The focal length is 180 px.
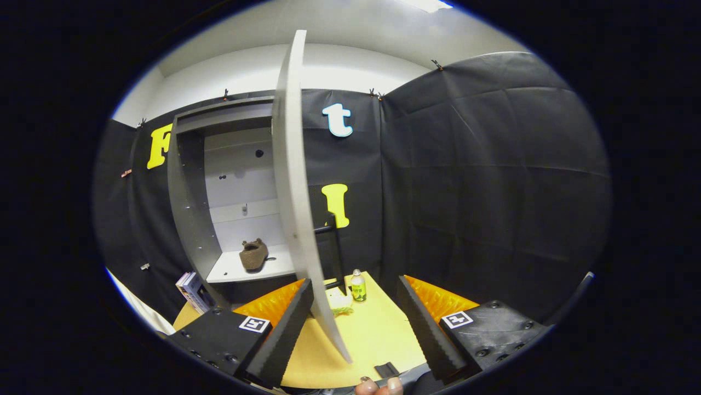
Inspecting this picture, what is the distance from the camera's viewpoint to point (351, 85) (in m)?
1.028

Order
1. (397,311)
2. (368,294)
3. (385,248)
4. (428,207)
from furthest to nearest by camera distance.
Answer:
(385,248) > (428,207) > (368,294) > (397,311)

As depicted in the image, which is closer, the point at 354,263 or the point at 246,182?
the point at 246,182

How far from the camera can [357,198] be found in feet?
3.750

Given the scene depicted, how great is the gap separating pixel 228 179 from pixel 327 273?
896mm

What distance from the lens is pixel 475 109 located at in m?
0.552

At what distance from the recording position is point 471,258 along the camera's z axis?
2.242 ft

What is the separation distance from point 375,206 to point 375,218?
0.299 ft

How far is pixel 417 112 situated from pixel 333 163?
1.995 ft

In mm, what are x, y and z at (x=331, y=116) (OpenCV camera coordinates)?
(-147, -634, 990)

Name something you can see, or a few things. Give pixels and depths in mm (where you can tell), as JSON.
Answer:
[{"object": "yellow table", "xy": [378, 334], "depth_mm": 478}, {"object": "brown shoe", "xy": [253, 255], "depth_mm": 495}, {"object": "shoe cabinet door", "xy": [293, 181]}, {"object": "small bottle", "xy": [358, 285], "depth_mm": 657}]

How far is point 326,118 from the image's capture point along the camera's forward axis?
3.226 ft

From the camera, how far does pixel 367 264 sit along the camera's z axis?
1248 mm

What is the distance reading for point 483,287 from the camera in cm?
60.6

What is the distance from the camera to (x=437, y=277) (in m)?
0.859

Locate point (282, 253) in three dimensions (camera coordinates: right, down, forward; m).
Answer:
(-0.285, 0.217, 0.639)

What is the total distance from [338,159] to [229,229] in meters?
0.746

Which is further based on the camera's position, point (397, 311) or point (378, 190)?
point (378, 190)
